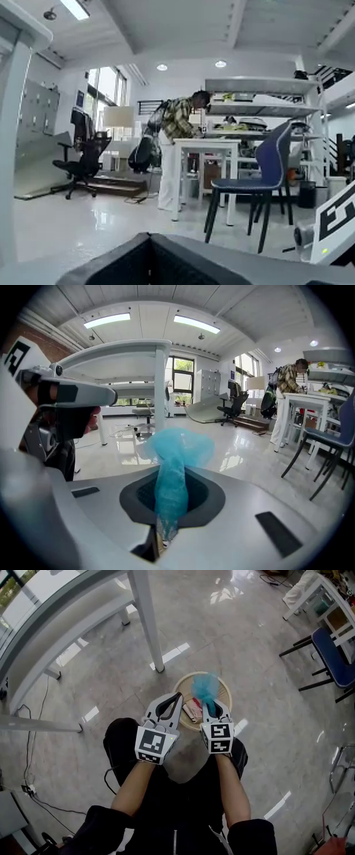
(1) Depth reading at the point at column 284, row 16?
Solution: 239 cm
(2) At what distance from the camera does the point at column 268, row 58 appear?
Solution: 330 cm
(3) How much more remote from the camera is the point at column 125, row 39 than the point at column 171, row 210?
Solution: 93 cm
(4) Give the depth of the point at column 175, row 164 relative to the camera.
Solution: 162 cm
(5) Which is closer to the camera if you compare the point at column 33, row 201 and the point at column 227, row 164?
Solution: the point at column 33, row 201
